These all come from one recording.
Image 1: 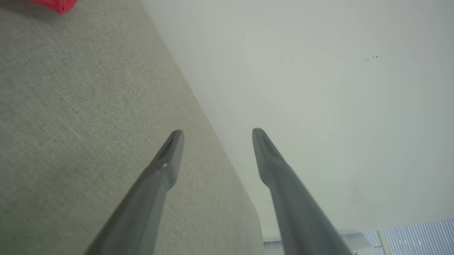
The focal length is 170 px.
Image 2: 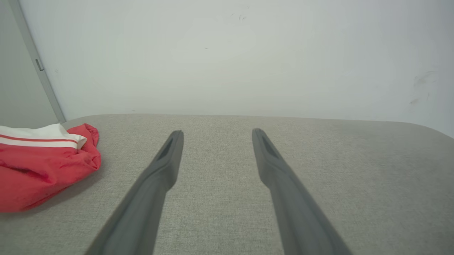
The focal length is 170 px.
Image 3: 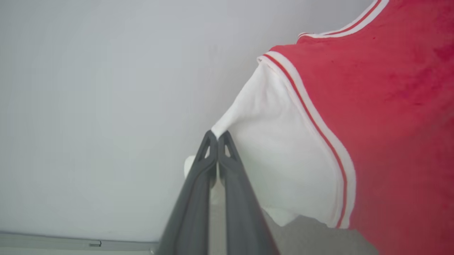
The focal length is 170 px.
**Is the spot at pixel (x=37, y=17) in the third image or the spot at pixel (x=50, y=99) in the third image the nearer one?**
the spot at pixel (x=37, y=17) in the third image

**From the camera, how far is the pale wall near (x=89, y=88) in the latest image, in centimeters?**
31.2 cm

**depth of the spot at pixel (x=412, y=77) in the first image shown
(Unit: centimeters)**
54.8 cm

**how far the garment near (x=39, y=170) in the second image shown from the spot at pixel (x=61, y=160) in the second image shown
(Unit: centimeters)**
2.5 cm

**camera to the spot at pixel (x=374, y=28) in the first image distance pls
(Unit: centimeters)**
48.2 cm

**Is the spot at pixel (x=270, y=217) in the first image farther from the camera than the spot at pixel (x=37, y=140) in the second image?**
yes

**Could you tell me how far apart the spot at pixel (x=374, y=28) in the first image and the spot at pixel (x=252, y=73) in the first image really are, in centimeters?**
37.4 cm

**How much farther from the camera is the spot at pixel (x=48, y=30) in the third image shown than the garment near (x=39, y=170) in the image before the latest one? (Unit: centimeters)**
5.4 cm

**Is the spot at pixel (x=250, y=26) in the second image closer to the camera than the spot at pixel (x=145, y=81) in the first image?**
no

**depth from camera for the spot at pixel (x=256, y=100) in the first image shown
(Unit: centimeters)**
62.8 cm

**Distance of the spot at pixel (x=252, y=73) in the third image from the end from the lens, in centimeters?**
57.4 cm

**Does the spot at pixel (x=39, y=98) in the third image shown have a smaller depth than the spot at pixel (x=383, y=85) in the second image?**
yes

